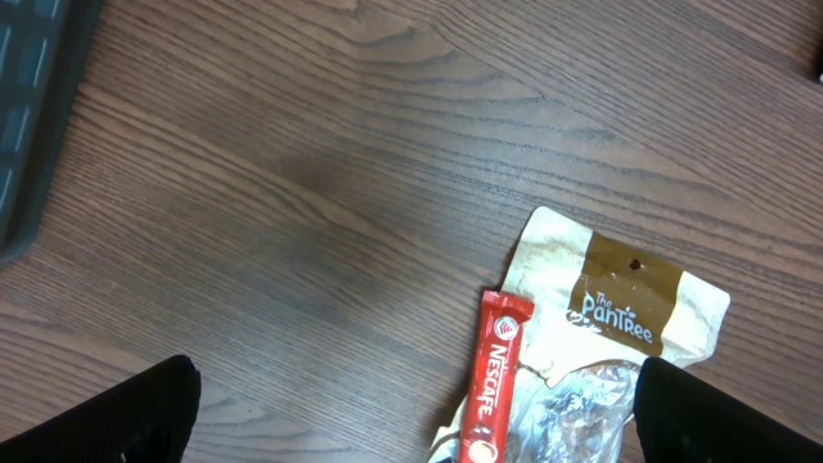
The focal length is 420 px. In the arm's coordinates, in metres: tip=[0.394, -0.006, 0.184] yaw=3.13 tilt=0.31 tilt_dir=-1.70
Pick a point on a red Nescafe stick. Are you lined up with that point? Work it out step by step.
Red Nescafe stick: at (507, 310)
Spot straight below the gripper: (401, 241)
Error right in the image ≈ 0.070 m
Error up in the image ≈ -0.042 m
Image right, in the arm's axes = (cos(yaw), sin(yaw)) = (cos(3.13), sin(3.13)) = (-1.000, 0.012)
Image up, in the arm's axes = (-sin(yaw), cos(yaw)) = (-0.012, -1.000)
Move = error right × image right + error up × image up = 0.070 × (-1.000, 0.012) + (-0.042) × (-0.012, -1.000) = (-0.069, 0.043) m
Target = tip + move = (0.394, -0.006) + (-0.069, 0.043) = (0.325, 0.037) m
Distance to move = √((-0.069)² + 0.043²) = 0.081 m
Lined up (within 0.02 m)? 0.081 ≥ 0.02, so no
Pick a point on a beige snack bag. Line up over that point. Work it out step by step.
Beige snack bag: at (626, 309)
Spot straight below the gripper: (401, 241)
Error right in the image ≈ 0.150 m
Error up in the image ≈ -0.041 m
Image right, in the arm's axes = (cos(yaw), sin(yaw)) = (cos(3.13), sin(3.13)) = (-1.000, 0.012)
Image up, in the arm's axes = (-sin(yaw), cos(yaw)) = (-0.012, -1.000)
Move = error right × image right + error up × image up = 0.150 × (-1.000, 0.012) + (-0.041) × (-0.012, -1.000) = (-0.150, 0.043) m
Target = tip + move = (0.394, -0.006) + (-0.150, 0.043) = (0.244, 0.037) m
Distance to move = √((-0.150)² + 0.043²) = 0.156 m
Lined up already (within 0.02 m)? 0.156 ≥ 0.02, so no
